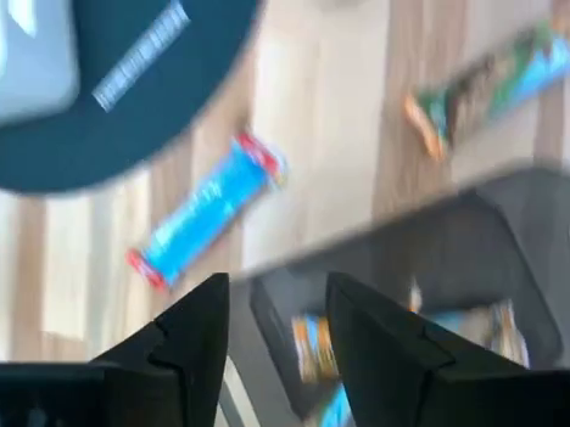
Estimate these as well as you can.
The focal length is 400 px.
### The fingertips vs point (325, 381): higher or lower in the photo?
higher

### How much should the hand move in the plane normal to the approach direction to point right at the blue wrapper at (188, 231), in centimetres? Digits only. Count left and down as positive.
5.0, 4.6

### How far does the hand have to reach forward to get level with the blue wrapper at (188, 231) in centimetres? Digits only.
16.5

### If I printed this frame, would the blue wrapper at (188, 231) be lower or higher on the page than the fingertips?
higher

